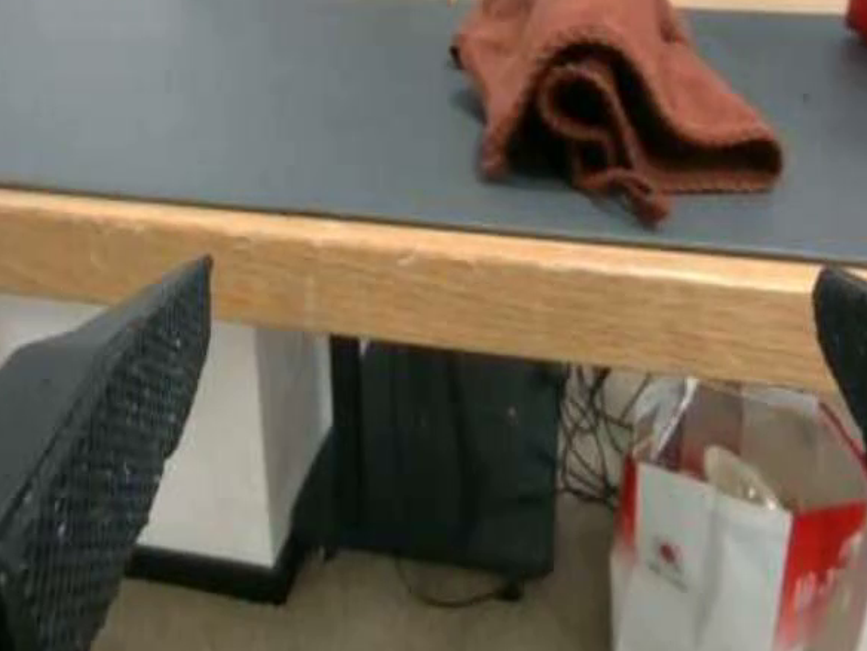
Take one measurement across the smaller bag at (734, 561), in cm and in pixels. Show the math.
True size ~ 27.6 cm
Endpoints: (615, 542), (837, 579)
Size in the image = sqrt((837 - 615)**2 + (579 - 542)**2) = 225 px
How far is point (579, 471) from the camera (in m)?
1.35
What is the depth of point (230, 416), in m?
1.04
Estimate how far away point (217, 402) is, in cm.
103.7
